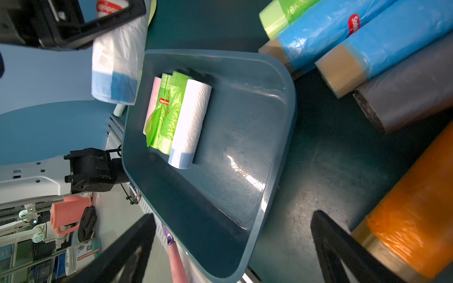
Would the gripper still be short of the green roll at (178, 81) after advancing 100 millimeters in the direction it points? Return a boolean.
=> true
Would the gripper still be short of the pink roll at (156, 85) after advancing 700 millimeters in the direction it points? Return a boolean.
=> false
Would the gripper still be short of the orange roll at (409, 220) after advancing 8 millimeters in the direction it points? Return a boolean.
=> true
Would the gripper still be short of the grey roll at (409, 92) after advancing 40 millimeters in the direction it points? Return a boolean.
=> true
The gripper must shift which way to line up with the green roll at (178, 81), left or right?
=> For the green roll at (178, 81), it's left.
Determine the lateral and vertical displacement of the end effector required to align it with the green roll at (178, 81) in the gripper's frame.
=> Move 94 millimeters left and 41 millimeters up.
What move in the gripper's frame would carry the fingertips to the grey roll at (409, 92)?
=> Go 135 millimeters right, 61 millimeters up and 61 millimeters forward.
